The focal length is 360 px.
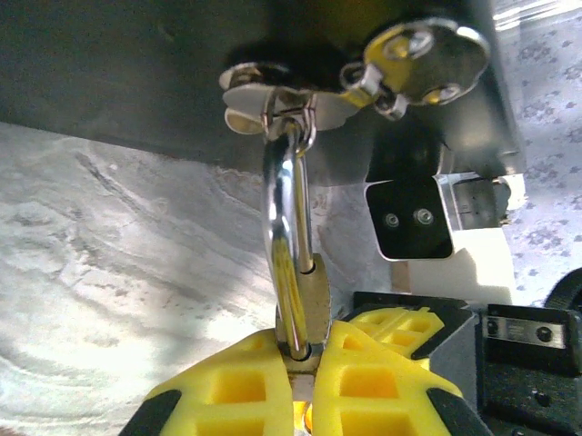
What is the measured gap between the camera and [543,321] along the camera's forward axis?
0.468 feet

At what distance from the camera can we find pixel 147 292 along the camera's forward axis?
9.8 cm

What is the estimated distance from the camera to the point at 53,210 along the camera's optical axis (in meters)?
0.08

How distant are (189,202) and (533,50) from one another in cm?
78.8

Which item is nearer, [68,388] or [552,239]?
[68,388]

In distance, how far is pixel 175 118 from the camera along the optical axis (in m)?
0.07

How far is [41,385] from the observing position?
2.99 inches

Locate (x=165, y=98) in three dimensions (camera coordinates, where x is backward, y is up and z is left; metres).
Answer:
(-0.065, 0.022, 0.024)

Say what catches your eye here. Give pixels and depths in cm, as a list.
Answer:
- silver shackle (286, 204): 6.0 cm
- padlock (311, 301): 8.1 cm

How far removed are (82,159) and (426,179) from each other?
0.13 meters

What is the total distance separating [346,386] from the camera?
2.79 inches

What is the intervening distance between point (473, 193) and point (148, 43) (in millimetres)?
144

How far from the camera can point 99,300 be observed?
0.09 meters

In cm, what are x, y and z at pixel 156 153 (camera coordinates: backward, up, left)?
(-10.1, 1.8, 4.0)

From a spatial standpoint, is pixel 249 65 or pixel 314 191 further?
pixel 314 191

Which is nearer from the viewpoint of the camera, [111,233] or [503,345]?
[111,233]

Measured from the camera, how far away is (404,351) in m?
0.12

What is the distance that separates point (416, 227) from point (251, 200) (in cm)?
8.1
